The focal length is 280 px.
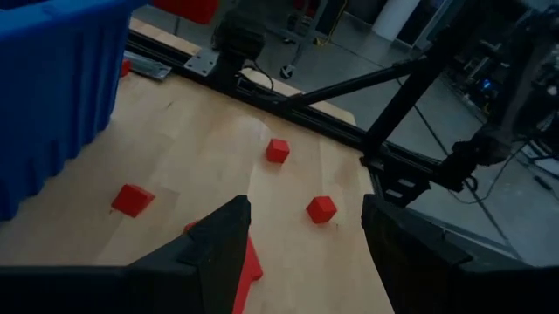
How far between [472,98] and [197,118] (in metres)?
5.806

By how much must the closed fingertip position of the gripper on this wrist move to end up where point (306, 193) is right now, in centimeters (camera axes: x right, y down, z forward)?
(3.2, 3.8, 36.8)

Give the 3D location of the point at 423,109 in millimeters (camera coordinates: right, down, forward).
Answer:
(1901, -671, 3766)

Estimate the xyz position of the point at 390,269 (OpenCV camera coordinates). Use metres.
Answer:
(0.033, 0.033, 0.085)

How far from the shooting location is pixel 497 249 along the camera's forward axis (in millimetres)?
2078

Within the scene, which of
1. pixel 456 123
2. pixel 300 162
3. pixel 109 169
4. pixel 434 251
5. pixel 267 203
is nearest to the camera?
pixel 434 251

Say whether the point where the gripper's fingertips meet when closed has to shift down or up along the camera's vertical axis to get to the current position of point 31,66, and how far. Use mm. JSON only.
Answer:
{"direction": "up", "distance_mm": 83}

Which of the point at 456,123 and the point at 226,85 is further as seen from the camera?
the point at 456,123

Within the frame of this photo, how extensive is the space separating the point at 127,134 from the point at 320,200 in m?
0.301

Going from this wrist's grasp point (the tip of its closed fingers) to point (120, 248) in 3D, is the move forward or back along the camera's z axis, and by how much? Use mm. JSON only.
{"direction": "forward", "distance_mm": 181}

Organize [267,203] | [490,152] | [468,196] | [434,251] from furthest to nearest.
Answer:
[468,196] → [490,152] → [267,203] → [434,251]

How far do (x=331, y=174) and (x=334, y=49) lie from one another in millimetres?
4034

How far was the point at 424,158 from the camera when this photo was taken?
2.341 ft

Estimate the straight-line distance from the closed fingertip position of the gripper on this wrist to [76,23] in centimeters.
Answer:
21.3

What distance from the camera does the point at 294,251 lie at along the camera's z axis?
37.9 centimetres

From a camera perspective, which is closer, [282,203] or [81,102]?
[81,102]

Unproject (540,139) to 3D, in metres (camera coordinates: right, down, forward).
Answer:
(3.356, -0.253, 3.621)

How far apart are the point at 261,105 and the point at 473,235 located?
2185 millimetres

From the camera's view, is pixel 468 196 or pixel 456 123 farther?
pixel 456 123

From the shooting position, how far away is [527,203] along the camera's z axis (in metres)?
2.985

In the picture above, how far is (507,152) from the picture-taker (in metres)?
0.623

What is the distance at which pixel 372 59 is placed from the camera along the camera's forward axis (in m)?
4.259

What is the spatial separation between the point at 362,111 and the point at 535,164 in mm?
2765

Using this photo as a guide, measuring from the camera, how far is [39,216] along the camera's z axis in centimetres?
28.0

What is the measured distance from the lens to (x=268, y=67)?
263.3 cm

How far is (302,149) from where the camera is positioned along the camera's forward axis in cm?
57.0

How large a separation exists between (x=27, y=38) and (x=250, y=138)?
37.5 cm
